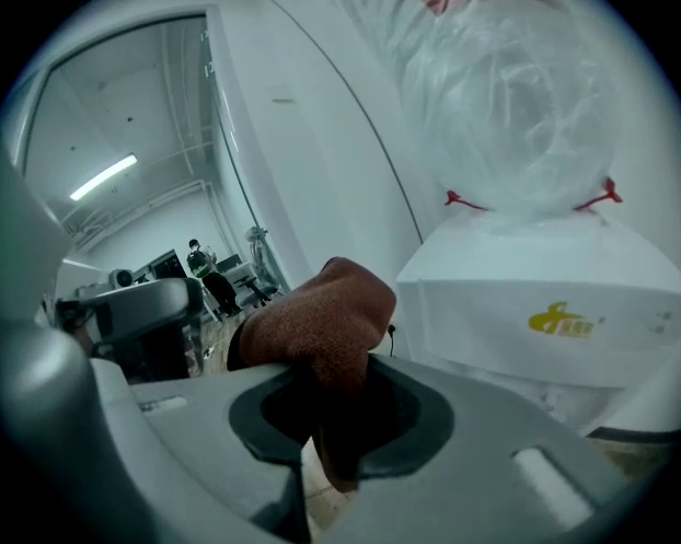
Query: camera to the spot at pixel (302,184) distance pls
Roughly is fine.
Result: 0.52 meters
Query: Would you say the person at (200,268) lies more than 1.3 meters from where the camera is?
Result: Yes
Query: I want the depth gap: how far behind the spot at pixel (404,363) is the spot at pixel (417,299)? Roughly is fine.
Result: 0.07 meters
